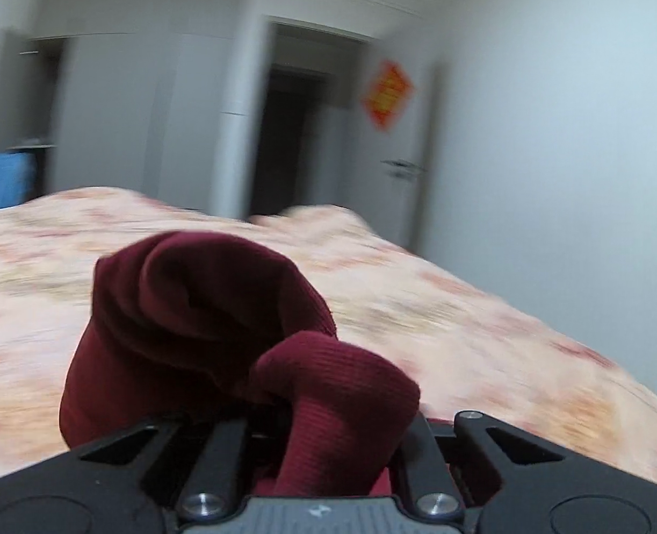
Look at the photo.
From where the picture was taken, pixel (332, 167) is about 4.23 m away.
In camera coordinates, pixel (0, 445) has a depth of 0.18 m.
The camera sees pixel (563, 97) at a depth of 1.57 m.
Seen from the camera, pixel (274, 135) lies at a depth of 4.35 m.
